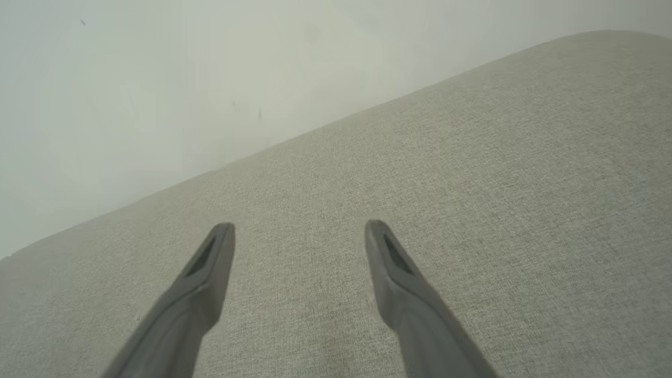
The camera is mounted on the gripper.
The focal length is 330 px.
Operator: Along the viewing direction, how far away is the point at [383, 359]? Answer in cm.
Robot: 17.5 centimetres
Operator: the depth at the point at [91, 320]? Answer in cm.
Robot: 26.4 centimetres
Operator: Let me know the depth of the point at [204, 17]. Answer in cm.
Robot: 50.1 centimetres
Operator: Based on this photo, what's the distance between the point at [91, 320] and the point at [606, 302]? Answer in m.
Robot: 0.366 metres
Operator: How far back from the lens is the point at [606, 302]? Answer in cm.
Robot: 16.5 centimetres
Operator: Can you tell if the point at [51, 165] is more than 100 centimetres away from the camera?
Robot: nope
